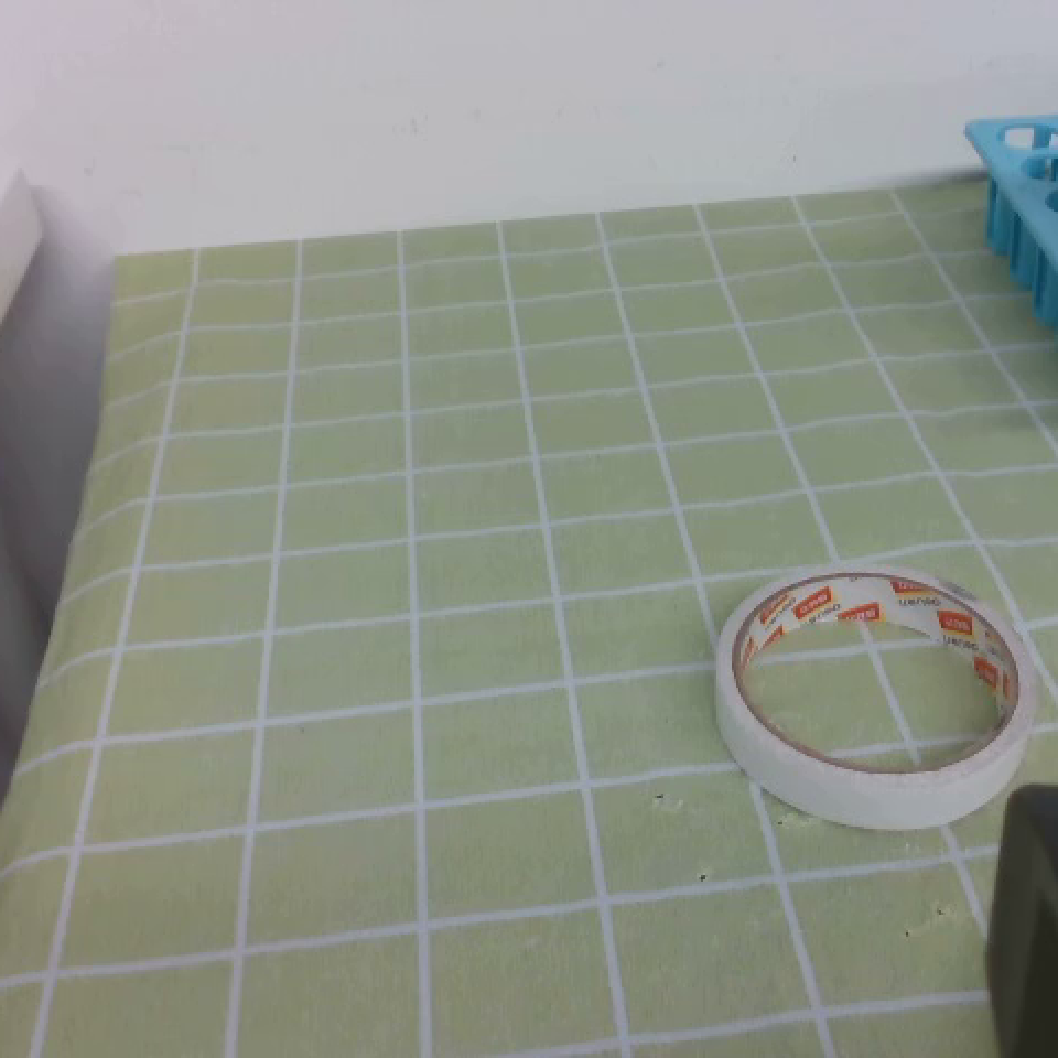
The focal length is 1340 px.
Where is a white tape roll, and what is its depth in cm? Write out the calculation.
Position in the image: (858, 794)
Edge pixels: (717, 696), (1034, 696)
Span in pixels = 1034 - 717 = 317 px
Real span: about 9.7 cm
Depth = focal length * real span / span in pixels = 1340 * 9.7 / 317 = 41.0 cm
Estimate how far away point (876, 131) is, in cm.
71.6
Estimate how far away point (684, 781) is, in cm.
41.4
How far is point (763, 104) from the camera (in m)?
0.699
